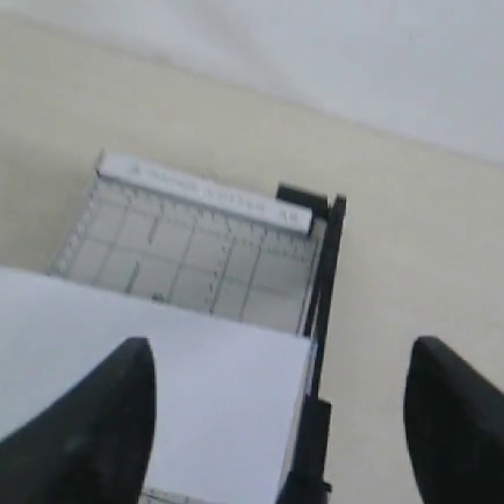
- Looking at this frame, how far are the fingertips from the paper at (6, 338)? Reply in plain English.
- The straight-line distance between the gripper tips and the paper at (6, 338) is 30.1 cm.
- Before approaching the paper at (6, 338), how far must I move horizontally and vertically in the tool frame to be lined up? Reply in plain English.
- To center the paper at (6, 338) on the tool axis, the gripper moves 17.2 cm to the left and 12.1 cm down.
